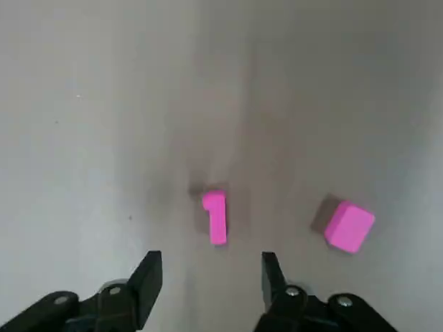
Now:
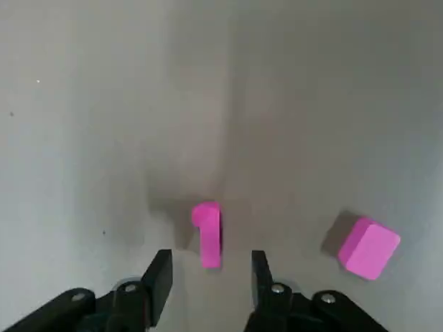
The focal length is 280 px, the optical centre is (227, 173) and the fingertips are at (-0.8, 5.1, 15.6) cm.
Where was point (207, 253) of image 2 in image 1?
[216, 233]
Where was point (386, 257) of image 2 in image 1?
[363, 234]
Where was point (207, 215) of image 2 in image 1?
[215, 201]
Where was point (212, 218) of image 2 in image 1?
[219, 203]
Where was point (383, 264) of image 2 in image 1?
[360, 239]
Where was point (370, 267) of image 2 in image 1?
[350, 243]
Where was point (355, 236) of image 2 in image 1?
[337, 217]
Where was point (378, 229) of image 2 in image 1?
[356, 211]
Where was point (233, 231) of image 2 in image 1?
[237, 215]
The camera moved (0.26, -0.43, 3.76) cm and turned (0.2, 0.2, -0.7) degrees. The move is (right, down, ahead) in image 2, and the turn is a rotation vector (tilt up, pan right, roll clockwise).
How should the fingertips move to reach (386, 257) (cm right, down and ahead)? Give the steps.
Same point in image 1: (363, 234)
Lens distortion: small
With the camera's turn undone = (363, 234) rotated by (-0.2, -0.2, 0.7) degrees = (361, 237)
Shift in x = 361 − 386 = -25 px
Pixels from centre = 361 − 227 = 134 px
Depth = (focal length × move right − pixels from centre × move ahead) ÷ shift = (280 × 0.26 − 134 × 3.76) ÷ (-25) = (72.8 − 503.84) ÷ (-25) = -431.04 ÷ (-25) = 17.2 cm
Right of the camera ≈ 9.9 cm
Down from the camera ≈ 5.3 cm
From the fingertips = (right, down, depth) − fingertips = (9.9, 5.3, 17.2) − (-0.8, 5.1, 15.6) = (10.7, 0.2, 1.6) cm
Would the fingertips close on that exact spot? no
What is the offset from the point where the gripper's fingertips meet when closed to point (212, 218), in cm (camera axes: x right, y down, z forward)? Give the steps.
Same point in image 1: (219, 203)
Lens distortion: small
With the camera's turn undone = (219, 203) rotated by (-0.2, -0.2, 0.7) degrees = (218, 204)
Shift in y = 204 − 218 = -14 px
Pixels from centre = 204 − 173 = 31 px
Depth = (focal length × move down − pixels from centre × move ahead) ÷ shift = (280 × (-0.43) − 31 × 3.76) ÷ (-14) = (-120.4 − 116.56) ÷ (-14) = -236.96 ÷ (-14) = 16.9 cm
Right of the camera = (x − centre x) × depth ÷ focal length = (212 − 227) × 16.9 ÷ 280 = -0.9 cm
Down from the camera = (y − centre y) × depth ÷ focal length = (218 − 173) × 16.9 ÷ 280 = 2.7 cm
From the fingertips = (right, down, depth) − fingertips = (-0.9, 2.7, 16.9) − (-0.8, 5.1, 15.6) = (-0.1, -2.4, 1.3) cm
Would the fingertips close on that exact spot? no
